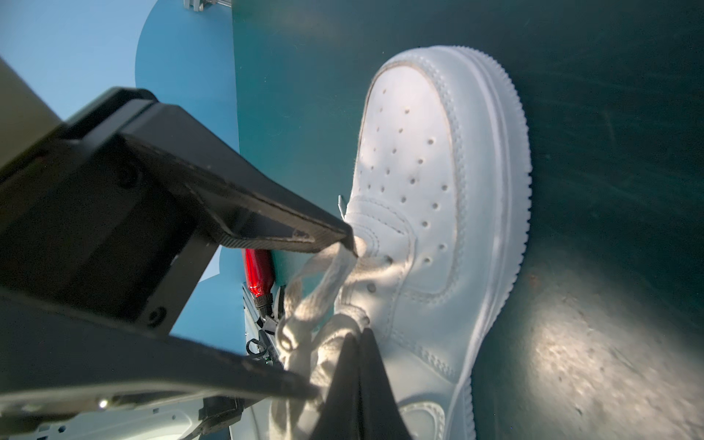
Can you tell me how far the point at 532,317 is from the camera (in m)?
0.114

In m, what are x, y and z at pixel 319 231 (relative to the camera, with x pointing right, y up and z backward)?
(-0.013, -0.011, -0.094)

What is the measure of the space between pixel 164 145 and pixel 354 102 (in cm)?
16.0

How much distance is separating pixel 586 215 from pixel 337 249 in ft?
0.320

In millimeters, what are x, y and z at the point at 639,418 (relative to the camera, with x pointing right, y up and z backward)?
(102, -74, -89)

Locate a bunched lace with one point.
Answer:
(343,320)

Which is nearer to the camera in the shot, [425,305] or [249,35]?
[425,305]

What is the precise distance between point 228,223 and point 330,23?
0.214 meters

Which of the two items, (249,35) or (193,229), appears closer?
(193,229)

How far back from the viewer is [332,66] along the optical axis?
0.239 meters

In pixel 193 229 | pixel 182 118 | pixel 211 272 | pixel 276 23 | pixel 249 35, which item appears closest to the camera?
pixel 182 118

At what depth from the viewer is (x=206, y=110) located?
0.634 meters

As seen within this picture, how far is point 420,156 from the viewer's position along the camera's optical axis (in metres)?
0.091

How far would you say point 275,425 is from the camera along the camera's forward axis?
0.348ft

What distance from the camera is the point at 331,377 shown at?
72 millimetres

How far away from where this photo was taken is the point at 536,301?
113 mm

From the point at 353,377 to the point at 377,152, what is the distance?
76 mm

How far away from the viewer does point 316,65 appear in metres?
0.267
